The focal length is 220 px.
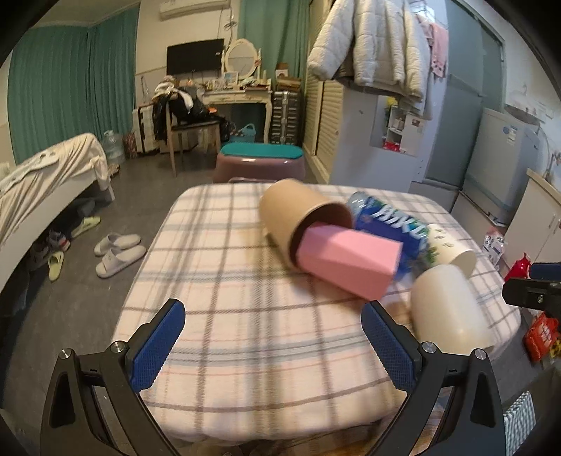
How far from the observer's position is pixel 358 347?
0.170m

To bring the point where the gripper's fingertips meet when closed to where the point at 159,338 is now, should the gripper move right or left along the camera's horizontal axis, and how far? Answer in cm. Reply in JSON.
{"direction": "left", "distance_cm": 4.8}

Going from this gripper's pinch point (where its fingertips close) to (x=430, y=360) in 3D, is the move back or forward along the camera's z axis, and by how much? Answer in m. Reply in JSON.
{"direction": "back", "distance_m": 0.077}

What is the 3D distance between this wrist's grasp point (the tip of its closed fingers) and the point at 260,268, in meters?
0.115

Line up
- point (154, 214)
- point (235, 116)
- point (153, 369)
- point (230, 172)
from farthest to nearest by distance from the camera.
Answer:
point (235, 116) > point (154, 214) > point (230, 172) > point (153, 369)

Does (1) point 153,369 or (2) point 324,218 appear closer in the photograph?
(1) point 153,369

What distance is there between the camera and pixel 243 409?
4.94 inches

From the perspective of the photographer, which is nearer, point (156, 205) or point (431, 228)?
point (431, 228)

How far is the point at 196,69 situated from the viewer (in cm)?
188.9

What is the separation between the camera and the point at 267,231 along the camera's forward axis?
0.298 metres

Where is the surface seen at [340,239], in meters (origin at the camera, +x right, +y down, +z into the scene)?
(0.065, -0.001, 0.200)

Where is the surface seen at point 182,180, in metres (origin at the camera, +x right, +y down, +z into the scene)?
(-0.760, -0.507, 1.657)

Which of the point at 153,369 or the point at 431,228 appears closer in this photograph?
the point at 153,369

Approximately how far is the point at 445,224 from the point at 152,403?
1.791 ft

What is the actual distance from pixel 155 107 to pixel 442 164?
2359 mm

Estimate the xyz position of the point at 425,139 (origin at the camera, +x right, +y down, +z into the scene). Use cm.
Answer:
(105.7, -69.7, 109.0)

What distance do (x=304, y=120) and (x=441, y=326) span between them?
2.470m

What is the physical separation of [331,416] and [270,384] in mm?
57

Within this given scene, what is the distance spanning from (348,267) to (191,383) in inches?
6.72

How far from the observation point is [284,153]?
739 millimetres

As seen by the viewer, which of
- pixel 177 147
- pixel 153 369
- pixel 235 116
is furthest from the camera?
pixel 235 116

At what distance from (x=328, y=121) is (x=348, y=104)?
20.67 inches

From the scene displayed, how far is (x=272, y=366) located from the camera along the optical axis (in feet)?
0.514

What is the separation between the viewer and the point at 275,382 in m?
0.146

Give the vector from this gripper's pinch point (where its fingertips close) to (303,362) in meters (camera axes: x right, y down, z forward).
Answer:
(0.026, 0.068, 0.030)

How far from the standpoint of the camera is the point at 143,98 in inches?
81.85

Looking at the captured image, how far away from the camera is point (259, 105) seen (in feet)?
6.814
